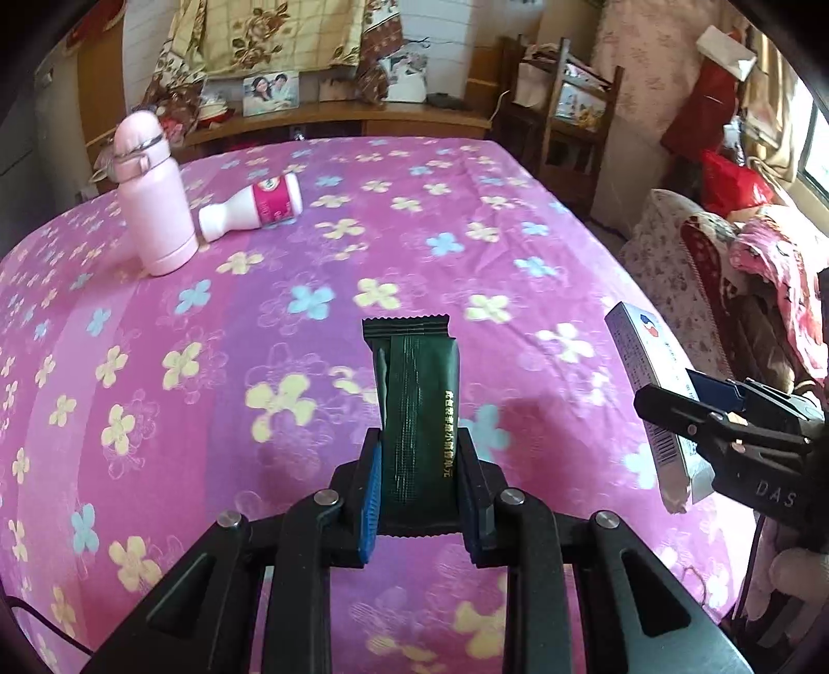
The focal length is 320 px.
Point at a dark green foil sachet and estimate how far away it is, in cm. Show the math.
Pixel: (415, 352)
Opposite edges: (382, 427), (457, 420)
Span in the image = √((457 − 382)² + (427 − 420)²) = 75 px
Actual span ≈ 2.6 cm
Distance = focal length × actual span ÷ span in the image = 320 × 2.6 ÷ 75 = 11.1 cm
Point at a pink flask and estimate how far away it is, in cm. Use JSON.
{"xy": [165, 202], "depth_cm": 19.6}
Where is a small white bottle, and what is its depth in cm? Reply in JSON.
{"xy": [274, 199], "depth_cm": 26.6}
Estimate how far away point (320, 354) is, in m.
0.20
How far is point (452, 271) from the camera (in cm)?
27.2
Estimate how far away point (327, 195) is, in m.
0.35
